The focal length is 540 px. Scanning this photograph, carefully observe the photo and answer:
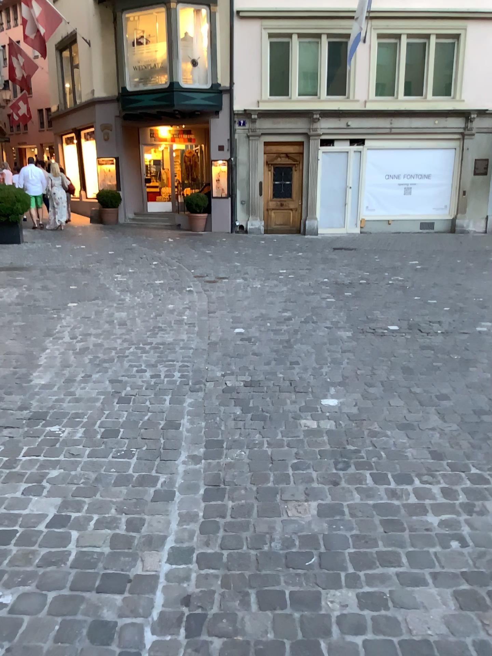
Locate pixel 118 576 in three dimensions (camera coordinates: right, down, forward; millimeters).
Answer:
(-425, 855, 1818)

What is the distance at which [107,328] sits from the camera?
15.6ft

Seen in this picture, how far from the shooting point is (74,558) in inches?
74.8

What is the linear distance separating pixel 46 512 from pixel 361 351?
8.83 ft

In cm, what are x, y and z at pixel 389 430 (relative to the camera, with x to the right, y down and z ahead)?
(76, 57, 284)

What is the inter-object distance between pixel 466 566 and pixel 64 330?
3717 millimetres

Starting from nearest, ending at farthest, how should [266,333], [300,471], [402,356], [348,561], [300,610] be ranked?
1. [300,610]
2. [348,561]
3. [300,471]
4. [402,356]
5. [266,333]

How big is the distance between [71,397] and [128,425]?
0.55 metres

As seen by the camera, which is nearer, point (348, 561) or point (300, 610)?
point (300, 610)

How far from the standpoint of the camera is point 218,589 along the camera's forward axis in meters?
1.76

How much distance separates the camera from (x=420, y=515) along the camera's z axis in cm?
211

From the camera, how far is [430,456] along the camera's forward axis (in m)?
2.56

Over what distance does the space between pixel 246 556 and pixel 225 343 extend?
2587mm

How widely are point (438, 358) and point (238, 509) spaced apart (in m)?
2.35

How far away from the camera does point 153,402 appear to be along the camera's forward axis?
326 centimetres

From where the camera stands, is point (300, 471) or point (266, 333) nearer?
point (300, 471)

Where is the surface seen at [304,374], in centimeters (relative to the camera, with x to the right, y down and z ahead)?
(41, 36, 371)

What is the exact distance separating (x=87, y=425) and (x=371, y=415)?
1561 millimetres

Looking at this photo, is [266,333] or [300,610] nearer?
[300,610]

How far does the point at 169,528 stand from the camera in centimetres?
208

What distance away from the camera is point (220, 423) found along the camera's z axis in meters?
3.00

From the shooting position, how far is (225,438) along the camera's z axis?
282 cm

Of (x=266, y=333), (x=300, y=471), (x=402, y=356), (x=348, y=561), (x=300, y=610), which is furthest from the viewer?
(x=266, y=333)
